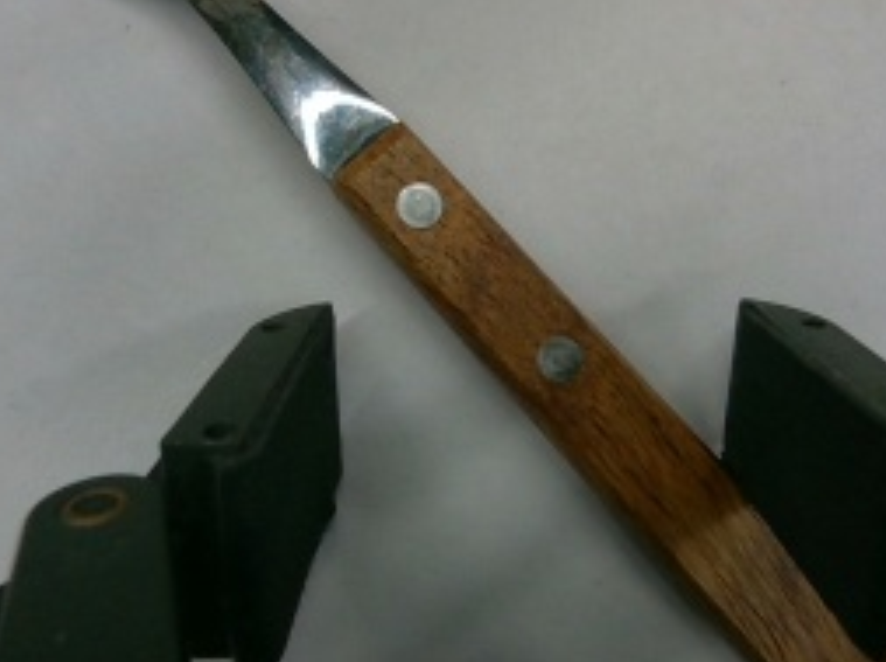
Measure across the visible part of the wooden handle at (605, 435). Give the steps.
True span ≈ 1.4 cm
Endpoints: (573, 465), (654, 392)
Span in the image = √((654 - 573)² + (465 - 392)²) = 109 px
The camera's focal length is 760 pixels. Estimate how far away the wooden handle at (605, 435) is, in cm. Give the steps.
Depth = focal length × true span / span in the image = 760 × 1.4 / 109 = 9.8 cm
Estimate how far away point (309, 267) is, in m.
0.108
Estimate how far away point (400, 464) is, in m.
0.106
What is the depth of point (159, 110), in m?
0.109
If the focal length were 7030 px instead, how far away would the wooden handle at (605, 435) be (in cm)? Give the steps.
Depth = focal length × true span / span in the image = 7030 × 1.4 / 109 = 90.3 cm
